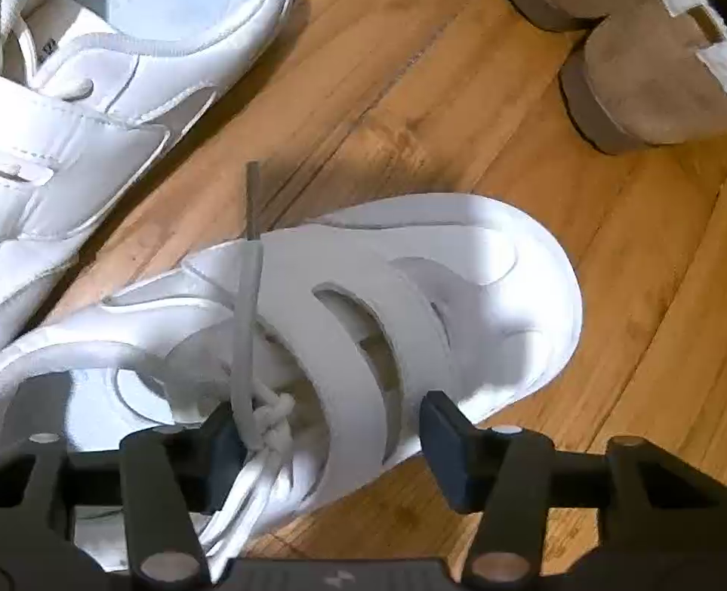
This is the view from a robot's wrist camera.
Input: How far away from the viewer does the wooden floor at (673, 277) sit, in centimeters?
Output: roughly 30 cm
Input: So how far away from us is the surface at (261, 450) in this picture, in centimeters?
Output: roughly 12 cm
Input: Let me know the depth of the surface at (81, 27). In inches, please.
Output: roughly 7 in
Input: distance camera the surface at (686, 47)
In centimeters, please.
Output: roughly 21 cm
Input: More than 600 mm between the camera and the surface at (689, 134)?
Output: nope
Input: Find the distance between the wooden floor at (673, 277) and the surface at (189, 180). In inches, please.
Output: roughly 11 in
